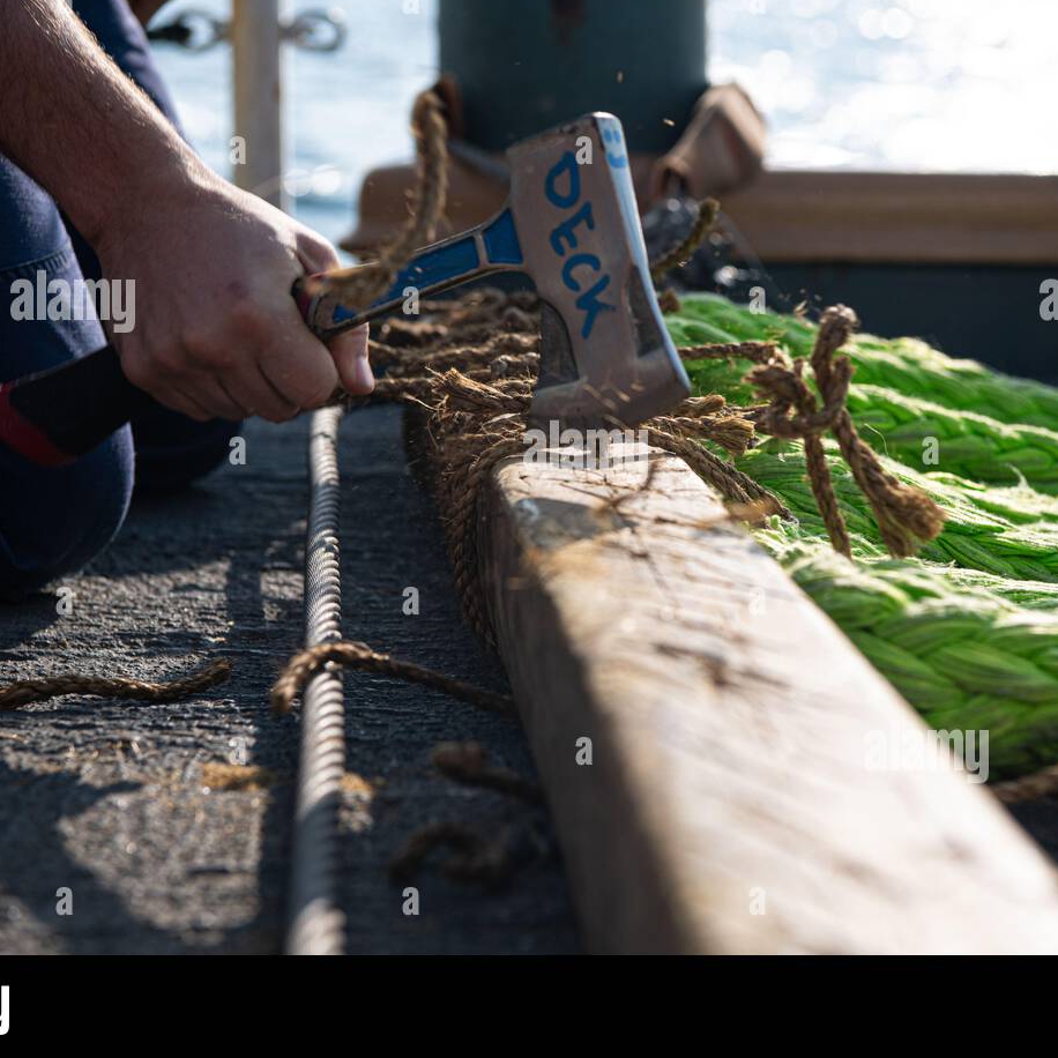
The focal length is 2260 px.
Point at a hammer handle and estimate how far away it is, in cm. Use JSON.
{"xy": [113, 399], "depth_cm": 107.0}
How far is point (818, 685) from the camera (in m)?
0.825
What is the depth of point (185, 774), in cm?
96.0
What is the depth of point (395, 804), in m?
0.917
